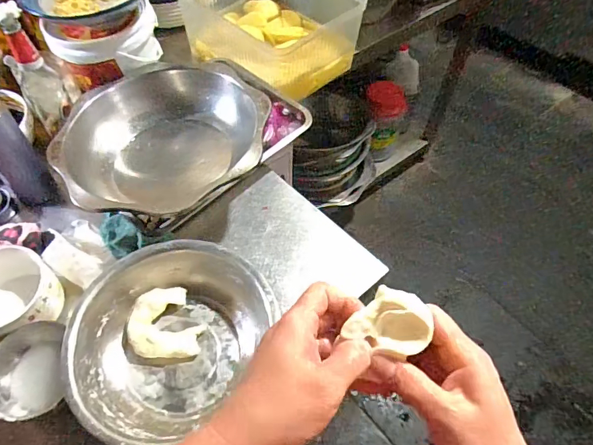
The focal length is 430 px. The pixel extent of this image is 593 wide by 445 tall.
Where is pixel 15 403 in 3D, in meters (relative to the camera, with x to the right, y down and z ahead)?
(-0.370, 0.238, 0.536)

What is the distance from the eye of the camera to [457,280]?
1.80 meters

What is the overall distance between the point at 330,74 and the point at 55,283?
687 mm

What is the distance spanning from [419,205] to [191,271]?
137.1cm

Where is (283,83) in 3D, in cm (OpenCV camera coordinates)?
(-2.8, -27.9, 86.4)

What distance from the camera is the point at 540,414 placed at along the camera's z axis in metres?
1.52

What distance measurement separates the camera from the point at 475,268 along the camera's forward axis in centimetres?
177.3

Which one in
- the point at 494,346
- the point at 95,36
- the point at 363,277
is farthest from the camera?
the point at 494,346

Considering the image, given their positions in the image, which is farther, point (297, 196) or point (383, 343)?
point (297, 196)

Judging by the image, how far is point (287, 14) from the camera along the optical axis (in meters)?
1.04

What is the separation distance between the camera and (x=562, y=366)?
4.881 ft

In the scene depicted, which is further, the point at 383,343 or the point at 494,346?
the point at 494,346

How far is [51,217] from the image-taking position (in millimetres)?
732

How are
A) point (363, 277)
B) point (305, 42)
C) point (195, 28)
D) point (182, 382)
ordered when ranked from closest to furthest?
1. point (182, 382)
2. point (363, 277)
3. point (305, 42)
4. point (195, 28)

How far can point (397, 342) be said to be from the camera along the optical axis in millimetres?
297

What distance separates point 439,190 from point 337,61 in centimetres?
106.1

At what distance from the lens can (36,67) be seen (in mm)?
670

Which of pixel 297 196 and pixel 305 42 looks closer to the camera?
pixel 297 196

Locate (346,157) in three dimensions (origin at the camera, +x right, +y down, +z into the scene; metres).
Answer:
(0.163, -0.217, 1.448)

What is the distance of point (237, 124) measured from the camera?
2.488 ft

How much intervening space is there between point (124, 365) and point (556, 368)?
147.0 centimetres

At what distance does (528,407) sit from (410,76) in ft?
4.05

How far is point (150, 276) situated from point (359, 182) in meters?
1.01
